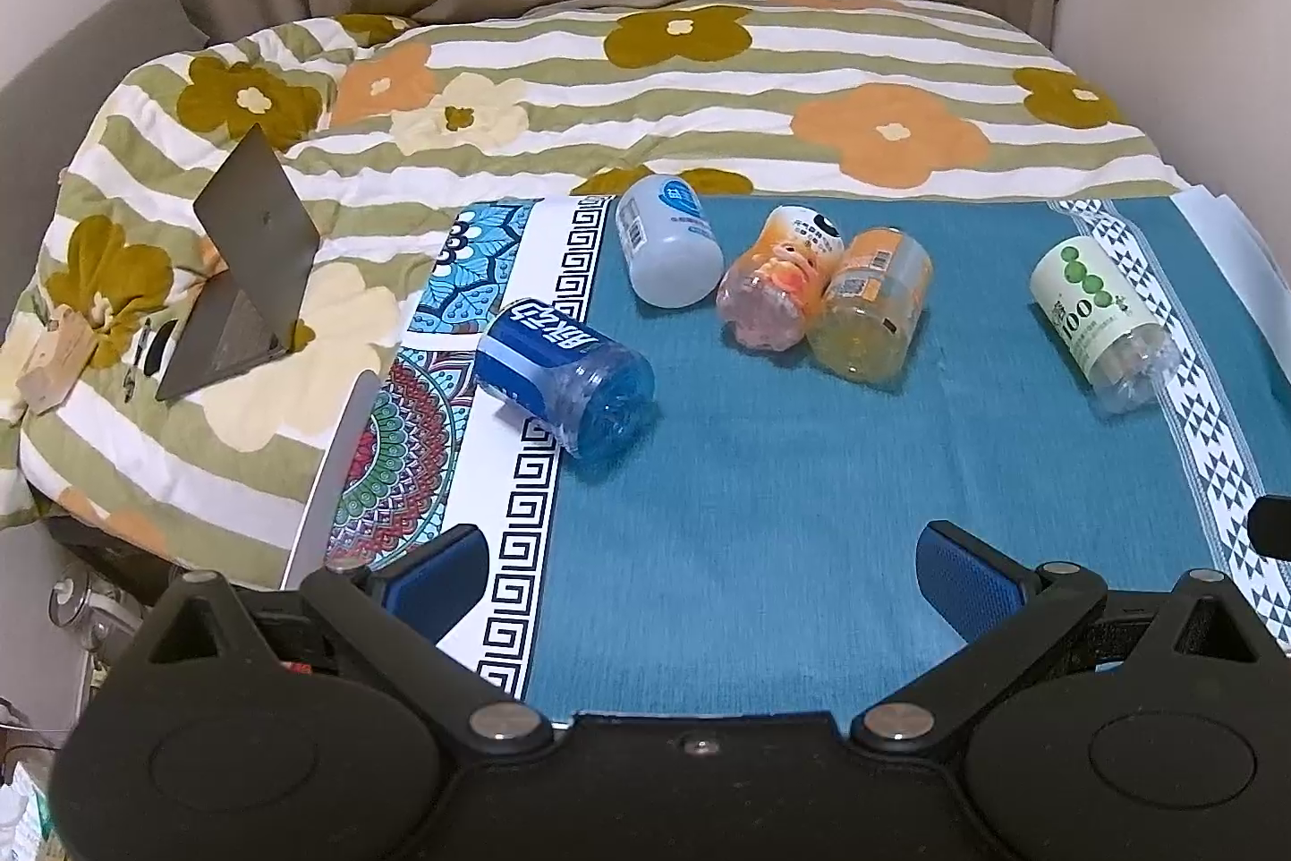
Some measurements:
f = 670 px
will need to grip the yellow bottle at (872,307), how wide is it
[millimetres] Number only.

56

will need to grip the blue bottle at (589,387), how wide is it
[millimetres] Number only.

56

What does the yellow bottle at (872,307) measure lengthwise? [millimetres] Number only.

97

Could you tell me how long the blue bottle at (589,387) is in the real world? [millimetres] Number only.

105

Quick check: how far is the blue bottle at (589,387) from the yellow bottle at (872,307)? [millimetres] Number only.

161

